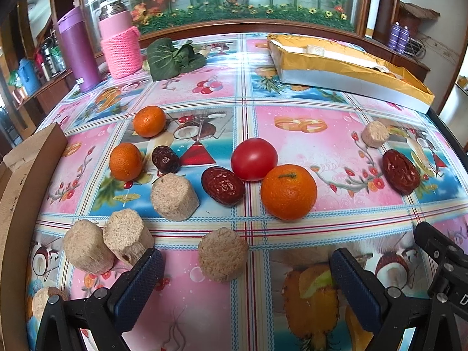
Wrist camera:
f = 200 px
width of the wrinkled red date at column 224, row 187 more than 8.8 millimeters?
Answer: yes
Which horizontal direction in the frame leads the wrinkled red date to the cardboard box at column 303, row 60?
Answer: right
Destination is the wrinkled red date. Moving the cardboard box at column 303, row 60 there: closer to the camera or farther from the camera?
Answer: closer
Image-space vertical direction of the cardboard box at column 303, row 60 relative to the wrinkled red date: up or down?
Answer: up
